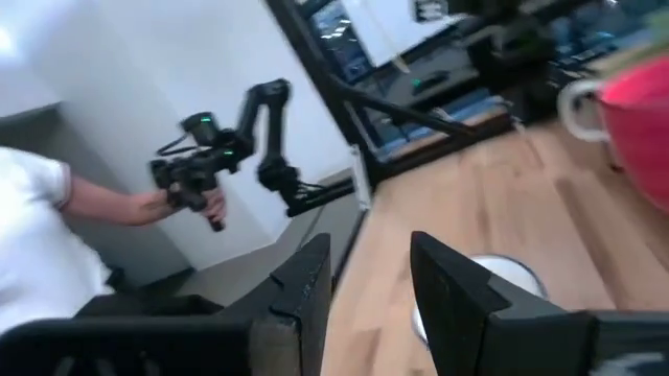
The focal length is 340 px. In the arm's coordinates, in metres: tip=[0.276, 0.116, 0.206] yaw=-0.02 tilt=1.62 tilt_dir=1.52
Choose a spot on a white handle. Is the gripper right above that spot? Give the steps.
White handle: at (581, 88)
Going straight down, the gripper lands: below the picture
Gap right in the picture ≈ 0.232 m
Gap up in the picture ≈ 0.269 m
Picture right, in the arm's axes = (cos(yaw), sin(yaw)) = (cos(-0.02), sin(-0.02)) = (1.000, -0.020)
Picture up, in the arm's axes = (-sin(yaw), cos(yaw)) = (0.020, 1.000)
Move = gap right × picture right + gap up × picture up = 0.232 × (1.000, -0.020) + 0.269 × (0.020, 1.000) = (0.237, 0.264) m
Target = tip + move = (0.276, 0.116) + (0.237, 0.264) = (0.513, 0.380) m
Length of the move = √(0.237² + 0.264²) = 0.355 m
Lined up (within 0.02 m)? 0.355 ≥ 0.02, so no
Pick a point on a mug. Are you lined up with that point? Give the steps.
Mug: at (632, 95)
Going straight down, the gripper lands: below the picture
Gap right in the picture ≈ 0.213 m
Gap up in the picture ≈ 0.179 m
Picture right, in the arm's axes = (cos(yaw), sin(yaw)) = (cos(-0.02), sin(-0.02)) = (1.000, -0.020)
Picture up, in the arm's axes = (-sin(yaw), cos(yaw)) = (0.020, 1.000)
Move = gap right × picture right + gap up × picture up = 0.213 × (1.000, -0.020) + 0.179 × (0.020, 1.000) = (0.217, 0.175) m
Target = tip + move = (0.276, 0.116) + (0.217, 0.175) = (0.493, 0.291) m
Length of the move = √(0.217² + 0.175²) = 0.279 m
Lined up (within 0.02 m)? 0.279 ≥ 0.02, so no
